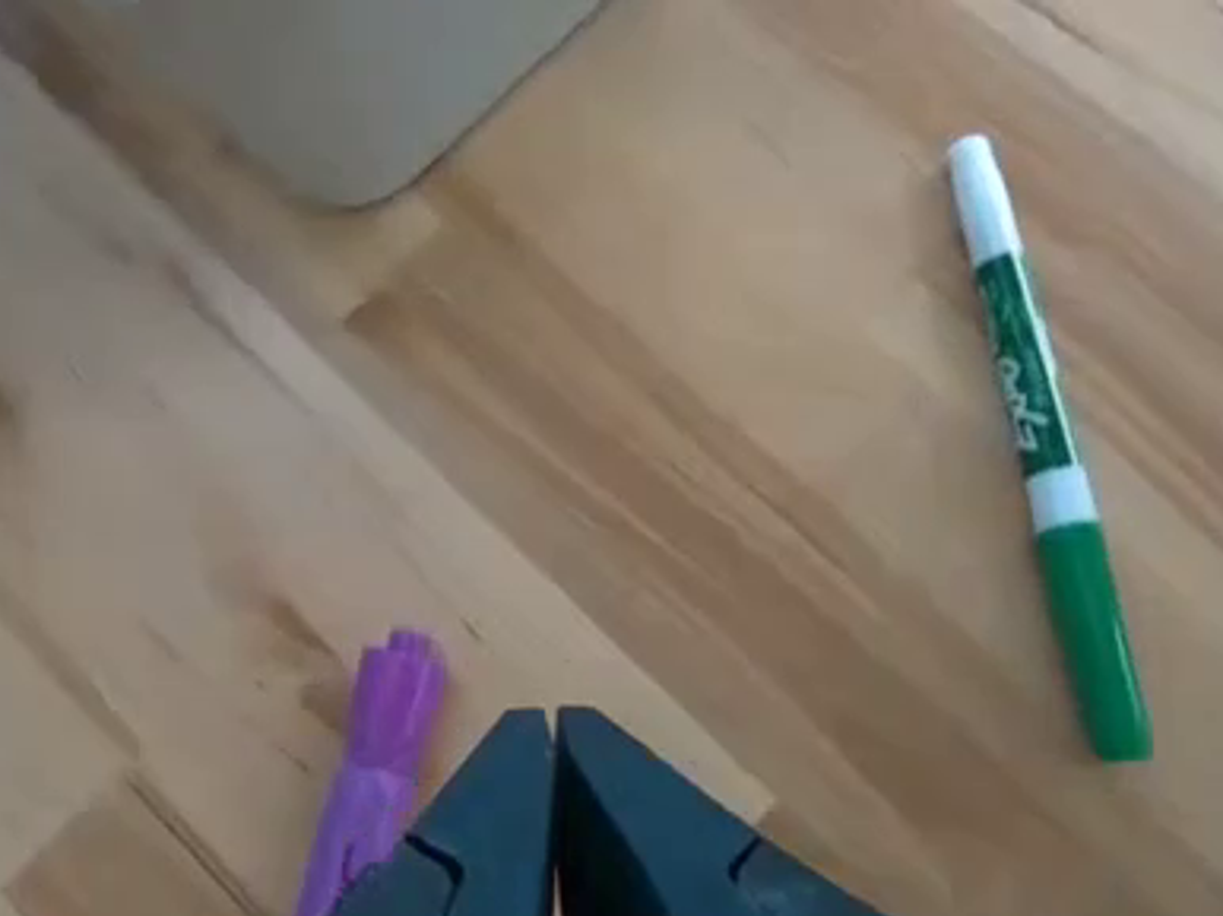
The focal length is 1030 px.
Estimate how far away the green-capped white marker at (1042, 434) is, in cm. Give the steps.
True size ~ 13.6 cm
Edge pixels: (970, 137), (1122, 759)
Apparent size = sqrt((1122 - 970)**2 + (759 - 137)**2) = 640 px
Depth = focal length * true size / apparent size = 1030 * 13.6 / 640 = 21.9 cm
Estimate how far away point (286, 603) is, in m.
0.229
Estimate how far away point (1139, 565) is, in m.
0.209
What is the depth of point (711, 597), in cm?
21.8
